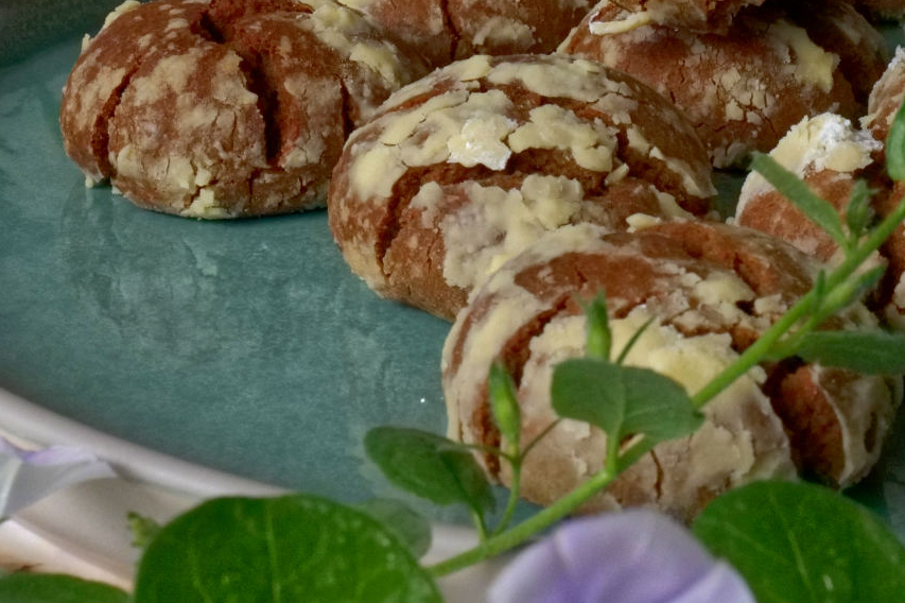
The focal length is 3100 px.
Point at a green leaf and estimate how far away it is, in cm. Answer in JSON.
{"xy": [822, 570], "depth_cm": 30.0}
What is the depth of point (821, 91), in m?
0.513
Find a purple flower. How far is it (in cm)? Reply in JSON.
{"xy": [0, 466], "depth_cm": 33.8}
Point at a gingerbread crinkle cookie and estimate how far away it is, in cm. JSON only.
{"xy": [672, 340], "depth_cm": 38.2}
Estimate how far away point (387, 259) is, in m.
0.453
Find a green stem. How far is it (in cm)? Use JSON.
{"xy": [696, 399], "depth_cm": 31.9}
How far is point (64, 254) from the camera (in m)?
0.472
